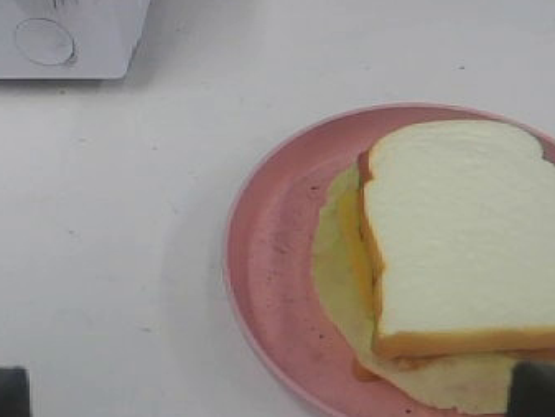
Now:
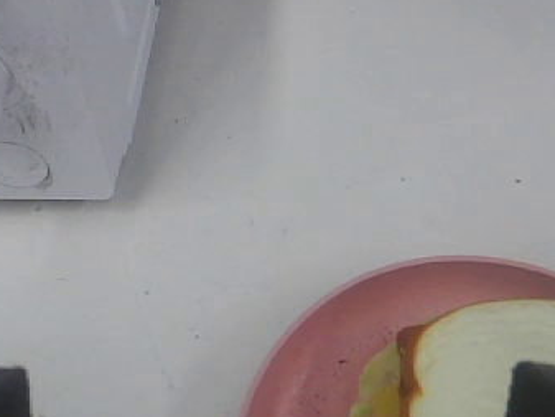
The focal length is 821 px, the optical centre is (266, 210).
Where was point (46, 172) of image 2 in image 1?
[72, 49]
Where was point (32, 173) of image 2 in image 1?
[60, 51]
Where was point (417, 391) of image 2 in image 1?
[370, 178]
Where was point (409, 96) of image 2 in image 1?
[374, 9]
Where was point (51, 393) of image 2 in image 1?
[76, 215]
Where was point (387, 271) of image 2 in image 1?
[351, 115]
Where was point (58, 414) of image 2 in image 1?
[82, 229]
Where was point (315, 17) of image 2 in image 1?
out of view
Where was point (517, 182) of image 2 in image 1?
[462, 67]
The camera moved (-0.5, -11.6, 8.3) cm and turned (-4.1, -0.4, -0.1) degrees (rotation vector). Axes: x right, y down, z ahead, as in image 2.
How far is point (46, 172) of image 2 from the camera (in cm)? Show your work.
In image 1: (72, 49)
Lens distortion: small
Corrected for the turn = (72, 49) rotated by (4.1, 0.4, 0.1) degrees = (75, -13)
Shift in y = -13 - 172 = -185 px
Pixels from centre = -13 - 210 = -223 px
Depth = (focal length · move down - pixels from centre · move ahead) / shift = (821 · (-11.6) - (-223) · 8.3) / (-185) = (-9523.6 - (-1850.9)) / (-185) = -7672.7 / (-185) = 41.5 cm
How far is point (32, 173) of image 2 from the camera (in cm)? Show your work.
In image 1: (60, 51)
Lens distortion: small
Corrected for the turn = (60, 51) rotated by (4.1, 0.4, 0.1) degrees = (63, -11)
Shift in y = -11 - 173 = -184 px
Pixels from centre = -11 - 210 = -221 px
Depth = (focal length · move down - pixels from centre · move ahead) / shift = (821 · (-11.6) - (-221) · 8.3) / (-184) = (-9523.6 - (-1834.3)) / (-184) = -7689.3 / (-184) = 41.8 cm
